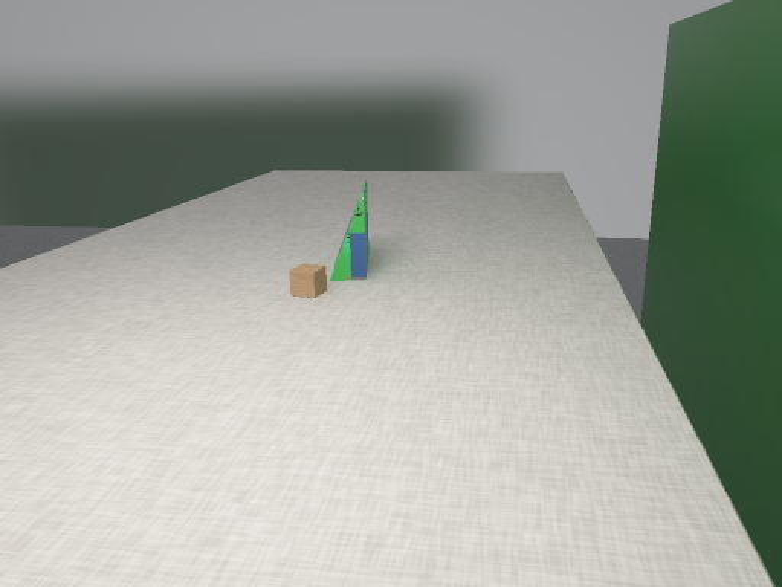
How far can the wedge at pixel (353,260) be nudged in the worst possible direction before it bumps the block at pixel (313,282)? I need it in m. 0.034 m
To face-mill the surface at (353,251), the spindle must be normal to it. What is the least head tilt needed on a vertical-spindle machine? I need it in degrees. 90 degrees
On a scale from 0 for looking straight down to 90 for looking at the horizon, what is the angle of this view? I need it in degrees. 73 degrees
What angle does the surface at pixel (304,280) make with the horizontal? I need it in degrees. 89 degrees
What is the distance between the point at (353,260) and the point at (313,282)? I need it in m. 0.071 m
